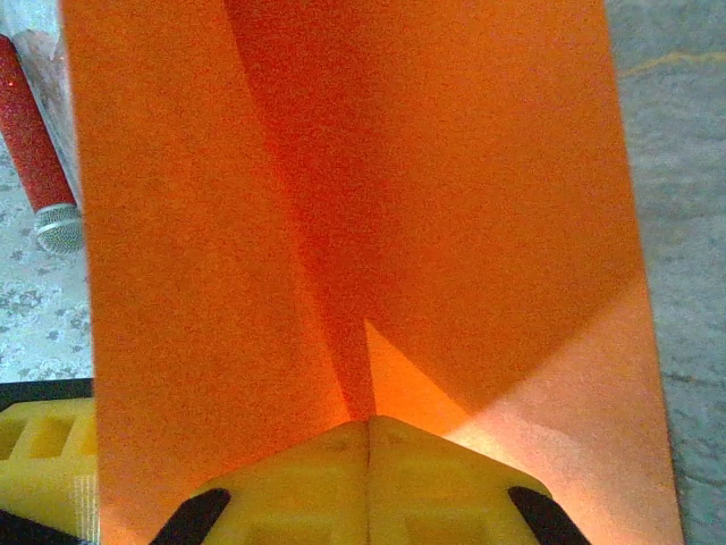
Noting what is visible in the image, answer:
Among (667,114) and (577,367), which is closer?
(667,114)

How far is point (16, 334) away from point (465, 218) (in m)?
0.686

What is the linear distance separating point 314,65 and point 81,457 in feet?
0.331

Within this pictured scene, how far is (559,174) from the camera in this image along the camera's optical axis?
0.066 meters

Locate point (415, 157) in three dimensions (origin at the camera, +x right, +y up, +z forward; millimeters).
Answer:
(10, 22, 84)

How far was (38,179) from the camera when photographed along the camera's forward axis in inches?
17.34

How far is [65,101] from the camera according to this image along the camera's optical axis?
35.1 cm

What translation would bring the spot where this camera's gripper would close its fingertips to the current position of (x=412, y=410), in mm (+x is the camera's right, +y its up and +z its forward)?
(11, 0, 20)

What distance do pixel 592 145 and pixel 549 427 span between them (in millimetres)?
53

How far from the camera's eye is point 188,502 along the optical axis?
0.061 m

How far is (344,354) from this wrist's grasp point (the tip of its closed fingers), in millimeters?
32

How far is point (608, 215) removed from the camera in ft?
0.207

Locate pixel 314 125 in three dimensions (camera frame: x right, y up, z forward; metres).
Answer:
(-0.011, 0.033, 0.099)

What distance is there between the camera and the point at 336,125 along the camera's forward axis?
9.5 cm

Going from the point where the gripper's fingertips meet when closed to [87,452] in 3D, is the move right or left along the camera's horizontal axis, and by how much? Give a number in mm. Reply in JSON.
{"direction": "left", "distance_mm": 64}

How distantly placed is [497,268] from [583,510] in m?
0.051

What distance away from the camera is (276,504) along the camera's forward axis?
0.061m

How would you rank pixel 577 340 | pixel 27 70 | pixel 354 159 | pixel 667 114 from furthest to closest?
pixel 27 70
pixel 354 159
pixel 577 340
pixel 667 114

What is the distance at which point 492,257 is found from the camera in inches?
3.13

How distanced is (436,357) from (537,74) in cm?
6.0

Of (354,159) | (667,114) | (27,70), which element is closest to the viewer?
(667,114)

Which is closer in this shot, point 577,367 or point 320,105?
point 577,367

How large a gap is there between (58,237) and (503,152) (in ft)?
1.611

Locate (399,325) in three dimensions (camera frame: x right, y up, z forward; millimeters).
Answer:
(8, -12, 104)

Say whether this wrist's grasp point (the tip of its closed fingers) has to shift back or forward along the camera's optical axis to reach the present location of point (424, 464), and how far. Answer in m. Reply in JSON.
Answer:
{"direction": "back", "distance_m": 0.022}

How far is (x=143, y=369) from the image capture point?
76 mm
